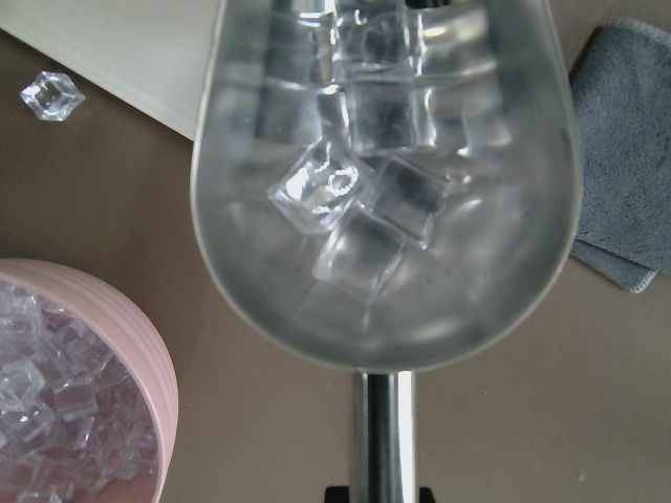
### How far should the jaws open to grab the ice at <52, 96> (m)?
0.03 m

### Compute the depth of the ice at <52, 96> in camera coordinates. Report lengths in m.
0.30 m

